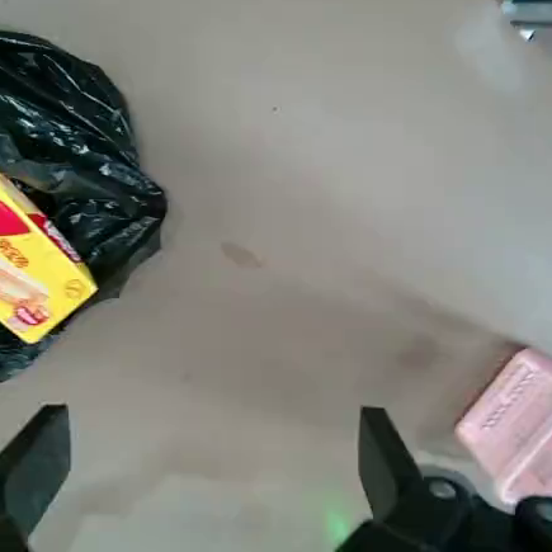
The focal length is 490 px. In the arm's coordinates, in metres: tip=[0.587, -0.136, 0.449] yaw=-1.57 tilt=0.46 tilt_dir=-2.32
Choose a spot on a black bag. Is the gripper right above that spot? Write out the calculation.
Black bag: at (3, 95)
Spot straight below the gripper: (104, 146)
Offset right in the image ≈ -0.087 m
Offset up in the image ≈ 0.057 m
Image right, in the arm's axes = (cos(yaw), sin(yaw)) = (cos(-1.57), sin(-1.57)) = (0.001, -1.000)
Image up, in the arm's axes = (-sin(yaw), cos(yaw)) = (1.000, 0.001)
Move = offset right × image right + offset up × image up = -0.087 × (0.001, -1.000) + 0.057 × (1.000, 0.001) = (0.057, 0.087) m
New position = tip + move = (0.587, -0.136) + (0.057, 0.087) = (0.644, -0.049) m
Distance to move = √(0.057² + 0.087²) = 0.104 m
Lined up (within 0.02 m)? 0.104 ≥ 0.02, so no
